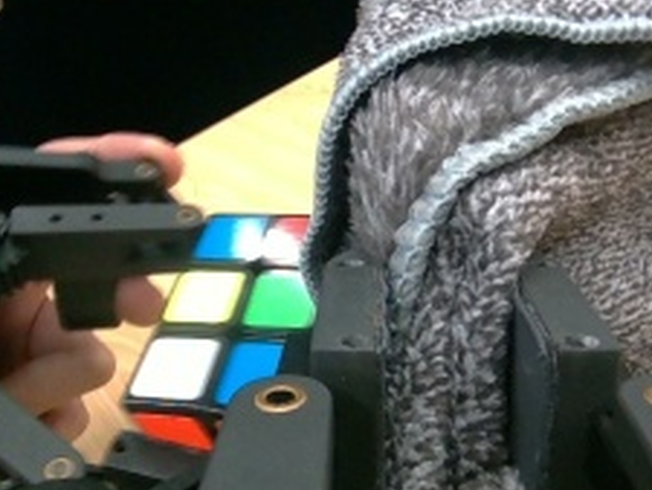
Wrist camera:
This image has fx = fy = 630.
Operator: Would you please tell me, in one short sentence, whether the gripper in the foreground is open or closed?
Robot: The gripper is partly open, with grey cloth between its jaws.
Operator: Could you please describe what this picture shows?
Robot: Black gripper jaws are around a fuzzy grey cloth with light blue-grey edging, with a colourful puzzle cube on a light wooden surface behind them and a person's hand near another black mechanical part at the left.
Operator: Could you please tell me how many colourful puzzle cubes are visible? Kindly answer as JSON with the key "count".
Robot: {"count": 1}
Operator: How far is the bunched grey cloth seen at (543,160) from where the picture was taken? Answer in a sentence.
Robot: The depth is 8.7 cm.
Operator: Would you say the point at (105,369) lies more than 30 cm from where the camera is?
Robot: no
